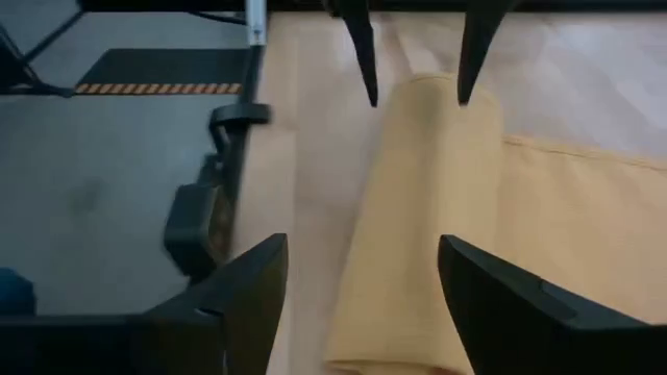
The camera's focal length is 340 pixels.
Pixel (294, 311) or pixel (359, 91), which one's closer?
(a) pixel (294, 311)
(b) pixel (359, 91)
a

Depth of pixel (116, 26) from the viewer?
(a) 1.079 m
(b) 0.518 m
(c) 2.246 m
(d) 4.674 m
c

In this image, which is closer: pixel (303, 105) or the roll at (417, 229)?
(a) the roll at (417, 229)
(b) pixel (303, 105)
a

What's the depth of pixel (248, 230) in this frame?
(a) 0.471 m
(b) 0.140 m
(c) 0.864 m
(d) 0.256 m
d

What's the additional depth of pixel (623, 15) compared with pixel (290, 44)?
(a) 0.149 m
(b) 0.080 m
b

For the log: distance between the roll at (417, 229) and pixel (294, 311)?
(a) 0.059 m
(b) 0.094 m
b

